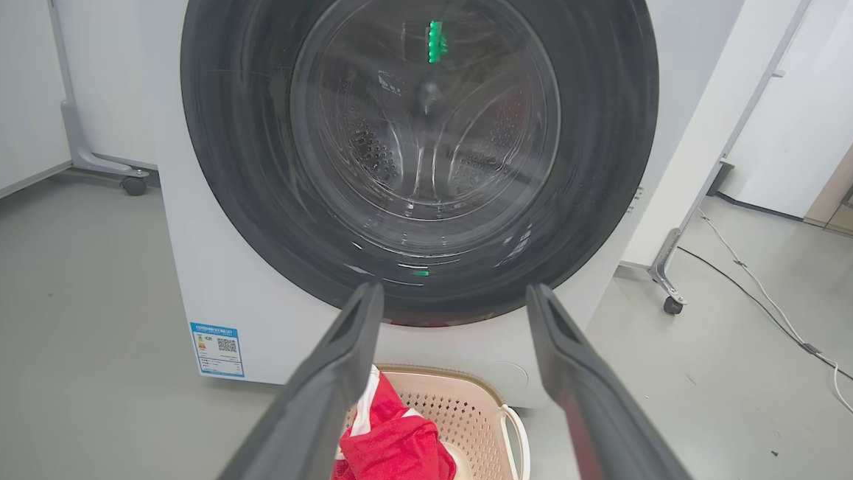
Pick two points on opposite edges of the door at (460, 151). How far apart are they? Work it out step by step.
True size ≈ 42.7 cm
Edge pixels: (195, 151), (650, 151)
Apparent size = 650 - 195 = 455 px
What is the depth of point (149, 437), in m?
0.448
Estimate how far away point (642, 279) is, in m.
1.005
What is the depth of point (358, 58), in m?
0.347
